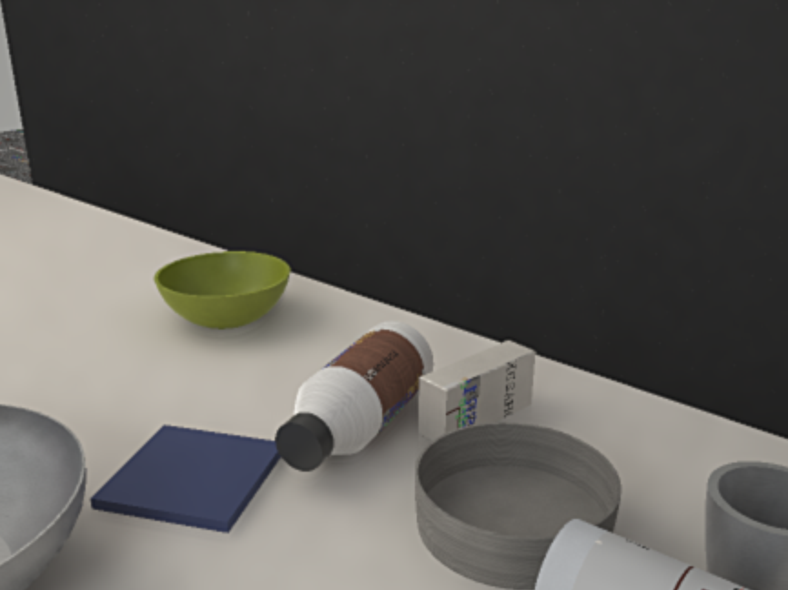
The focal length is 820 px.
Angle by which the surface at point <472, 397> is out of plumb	0 degrees
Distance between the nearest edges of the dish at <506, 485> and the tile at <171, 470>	8.9 centimeters
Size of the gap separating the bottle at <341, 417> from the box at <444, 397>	0.9 centimeters
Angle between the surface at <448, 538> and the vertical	3 degrees
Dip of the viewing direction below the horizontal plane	21 degrees
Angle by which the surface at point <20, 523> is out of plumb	59 degrees
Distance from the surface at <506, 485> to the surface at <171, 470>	18.7 centimeters
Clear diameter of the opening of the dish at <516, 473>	9.9 centimeters
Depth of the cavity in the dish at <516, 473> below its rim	2.7 centimeters
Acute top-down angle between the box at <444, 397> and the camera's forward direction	48 degrees
